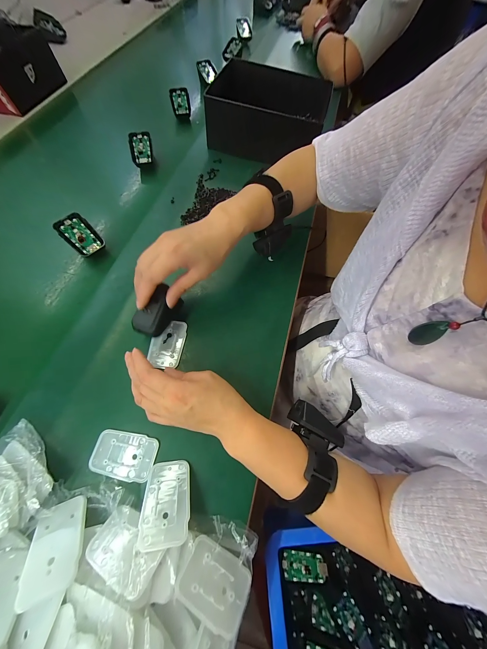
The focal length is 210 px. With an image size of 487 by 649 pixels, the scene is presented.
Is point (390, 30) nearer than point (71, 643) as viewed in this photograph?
No

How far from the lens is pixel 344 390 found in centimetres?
30.0

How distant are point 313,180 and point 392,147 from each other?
10.4 centimetres

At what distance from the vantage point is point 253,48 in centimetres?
67.6

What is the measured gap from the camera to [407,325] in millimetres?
198

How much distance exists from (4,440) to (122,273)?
0.24 m

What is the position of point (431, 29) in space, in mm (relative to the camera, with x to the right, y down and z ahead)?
(505, -796, 588)

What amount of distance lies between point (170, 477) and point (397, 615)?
0.36 metres

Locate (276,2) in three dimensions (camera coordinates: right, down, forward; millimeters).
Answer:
(112, -1143, 767)

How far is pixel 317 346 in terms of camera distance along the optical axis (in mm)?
340

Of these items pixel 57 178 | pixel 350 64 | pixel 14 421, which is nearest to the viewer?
pixel 14 421

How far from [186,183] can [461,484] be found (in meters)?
0.59

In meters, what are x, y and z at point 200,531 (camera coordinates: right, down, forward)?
(-0.043, 0.204, 0.211)

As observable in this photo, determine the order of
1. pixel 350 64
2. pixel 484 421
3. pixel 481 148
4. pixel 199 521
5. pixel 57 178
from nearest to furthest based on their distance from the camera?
1. pixel 484 421
2. pixel 481 148
3. pixel 199 521
4. pixel 57 178
5. pixel 350 64

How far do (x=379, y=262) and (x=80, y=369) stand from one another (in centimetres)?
38.2

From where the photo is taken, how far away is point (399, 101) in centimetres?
20.8

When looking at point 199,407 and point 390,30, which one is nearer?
point 199,407

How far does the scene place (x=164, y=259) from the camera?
0.744ft

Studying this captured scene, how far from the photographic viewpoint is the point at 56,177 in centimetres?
49.6

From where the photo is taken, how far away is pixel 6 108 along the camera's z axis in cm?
46.4

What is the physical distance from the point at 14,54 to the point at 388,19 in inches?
32.74

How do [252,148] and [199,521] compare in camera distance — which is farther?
[252,148]

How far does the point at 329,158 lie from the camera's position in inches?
10.74
